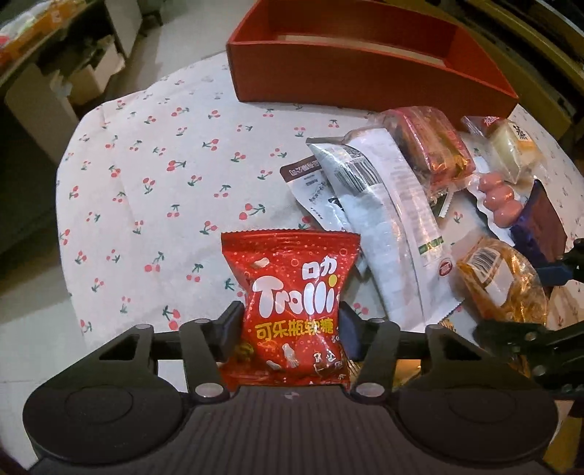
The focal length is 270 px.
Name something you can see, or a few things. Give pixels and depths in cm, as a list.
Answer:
- empty red box [365,69]: 19.2 cm
- table [157,175]: 20.7 cm
- red Trolli candy bag [294,307]: 13.2 cm

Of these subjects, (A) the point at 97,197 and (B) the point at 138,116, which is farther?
(B) the point at 138,116

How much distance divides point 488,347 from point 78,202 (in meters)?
0.34

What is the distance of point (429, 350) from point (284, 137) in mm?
199

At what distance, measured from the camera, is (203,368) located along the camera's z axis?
0.07 meters

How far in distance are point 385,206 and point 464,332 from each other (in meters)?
0.10

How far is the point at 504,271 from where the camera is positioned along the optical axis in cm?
14.1

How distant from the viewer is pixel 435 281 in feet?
0.50

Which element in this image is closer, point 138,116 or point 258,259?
point 258,259

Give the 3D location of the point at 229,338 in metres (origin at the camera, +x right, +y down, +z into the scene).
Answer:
(-0.025, 0.037, 0.105)

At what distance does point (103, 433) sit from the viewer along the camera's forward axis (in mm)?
36

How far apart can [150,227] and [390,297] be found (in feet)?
0.57

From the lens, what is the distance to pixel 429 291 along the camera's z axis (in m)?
0.15

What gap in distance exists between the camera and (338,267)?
14.1 cm

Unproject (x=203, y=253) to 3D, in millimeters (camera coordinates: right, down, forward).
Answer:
(-60, 4, 179)

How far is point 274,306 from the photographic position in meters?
0.13

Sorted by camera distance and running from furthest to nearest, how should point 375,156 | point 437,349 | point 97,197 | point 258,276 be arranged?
1. point 97,197
2. point 375,156
3. point 258,276
4. point 437,349

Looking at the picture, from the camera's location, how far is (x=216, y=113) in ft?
0.77
